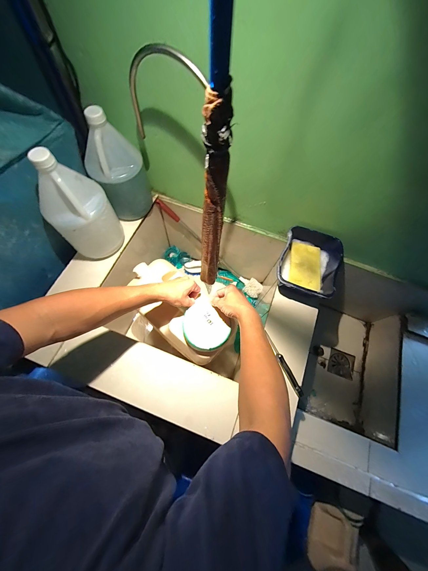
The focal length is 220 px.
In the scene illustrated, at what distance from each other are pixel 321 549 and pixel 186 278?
1.130 m

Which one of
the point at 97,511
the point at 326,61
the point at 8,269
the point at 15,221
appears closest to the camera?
the point at 97,511

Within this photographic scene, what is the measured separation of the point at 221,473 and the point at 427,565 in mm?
1810

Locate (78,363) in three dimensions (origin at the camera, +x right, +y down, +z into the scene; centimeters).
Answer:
(-36.4, 20.9, 58.9)

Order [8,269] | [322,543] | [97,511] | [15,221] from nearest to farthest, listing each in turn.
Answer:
[97,511] → [15,221] → [8,269] → [322,543]

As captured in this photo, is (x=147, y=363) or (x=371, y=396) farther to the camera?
(x=371, y=396)

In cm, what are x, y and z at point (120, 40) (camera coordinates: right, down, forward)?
(-25.3, -66.6, 59.5)

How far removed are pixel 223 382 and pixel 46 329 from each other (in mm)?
406

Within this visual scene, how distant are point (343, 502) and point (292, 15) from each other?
1.347 m

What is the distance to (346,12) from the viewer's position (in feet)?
1.047

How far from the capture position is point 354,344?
1.015 metres

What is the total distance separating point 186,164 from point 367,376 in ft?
3.524

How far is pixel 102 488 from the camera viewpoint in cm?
19.2

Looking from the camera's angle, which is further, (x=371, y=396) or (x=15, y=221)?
(x=371, y=396)

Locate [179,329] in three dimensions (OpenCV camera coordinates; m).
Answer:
(-0.092, 0.119, 0.586)

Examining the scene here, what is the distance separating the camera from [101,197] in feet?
1.784

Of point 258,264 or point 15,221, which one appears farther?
point 258,264

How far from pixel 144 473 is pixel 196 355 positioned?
333 millimetres

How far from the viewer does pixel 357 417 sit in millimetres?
875

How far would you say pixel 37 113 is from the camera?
0.497 metres

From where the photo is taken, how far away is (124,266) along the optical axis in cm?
112.6

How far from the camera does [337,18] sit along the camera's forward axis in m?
0.323

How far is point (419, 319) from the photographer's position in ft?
2.773
